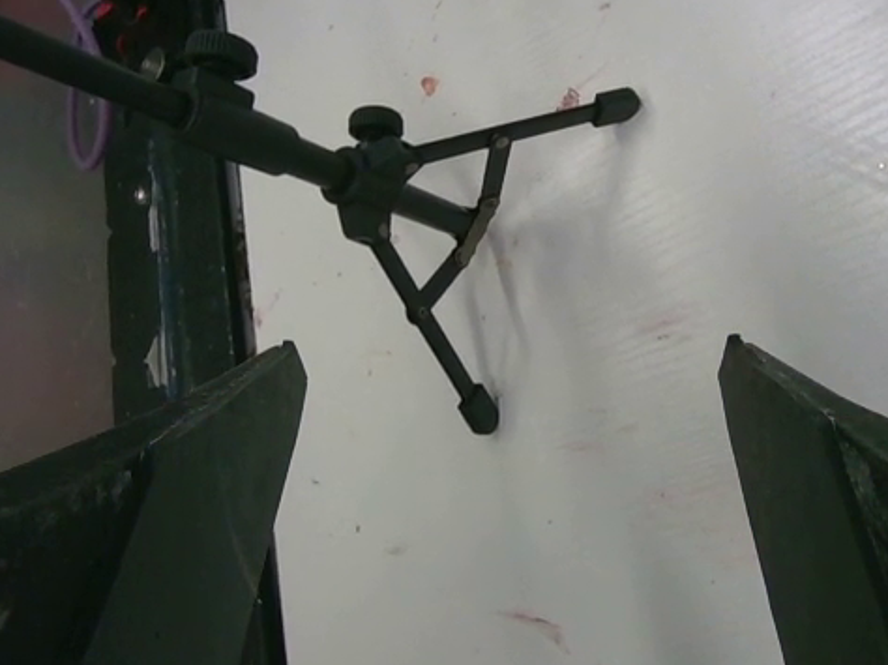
how far till the fingertips are even with the tripod stand at (192, 94)
[centimetres] Leave out the unit.
9.9
Work out how far left or right the tripod stand at (192, 94) is from the claw. [centimetres] Leave out the unit. Positive means right.
-9.7
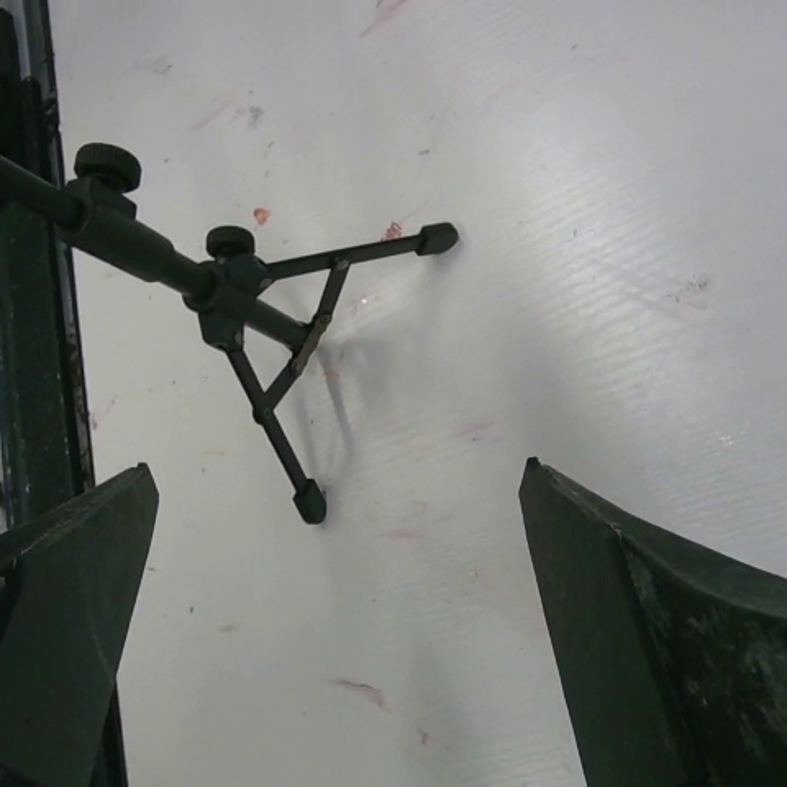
how far till the fingertips are even with the tripod stand at (90, 212)
[centimetres] Leave out the unit.
9.8
Work out how far left or right the tripod stand at (90, 212) is from the claw. [centimetres] Leave out the unit. Use signs: + is right.
-8.1
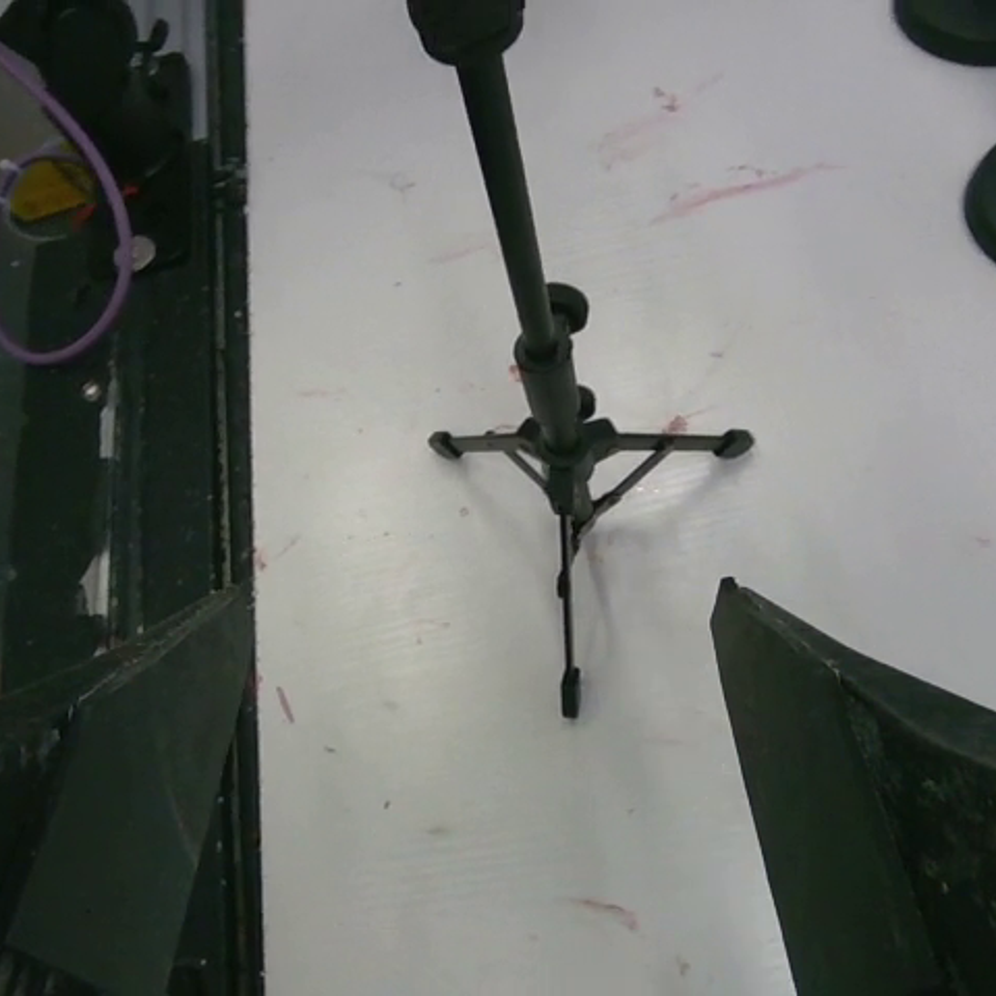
how far till the fingertips are even with the tripod stand at (469, 32)
[centimetres] Leave out the unit.
8.4
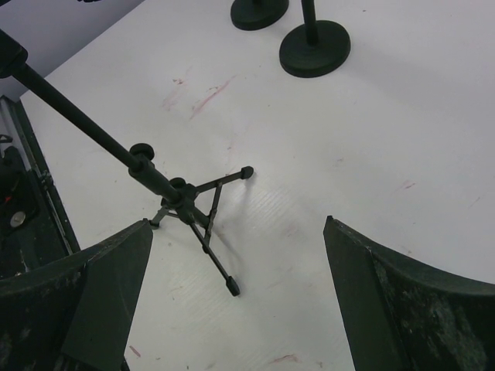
how far till the fingertips are even with the tripod stand at (178, 195)
[centimetres] Leave out the unit.
11.0
